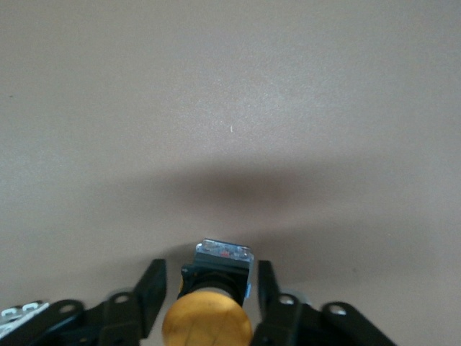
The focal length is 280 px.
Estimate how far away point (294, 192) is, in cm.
18.4
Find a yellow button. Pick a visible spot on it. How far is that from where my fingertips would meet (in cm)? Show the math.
Where the fingertips would meet: pixel (213, 275), depth ≈ 16.4 cm
Yellow button: pixel (204, 318), depth ≈ 11.5 cm
Forward = object depth − fingertip depth = 11.5 − 16.4 = -4.9 cm
Right of the fingertips ≈ -0.1 cm
Down from the fingertips ≈ 0.0 cm
Straight-line distance = √(forward² + right² + down²) = √((-4.9)² + (-0.1)² + 0.0²) = 4.9 cm
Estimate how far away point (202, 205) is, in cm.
19.0
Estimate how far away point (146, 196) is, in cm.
19.1
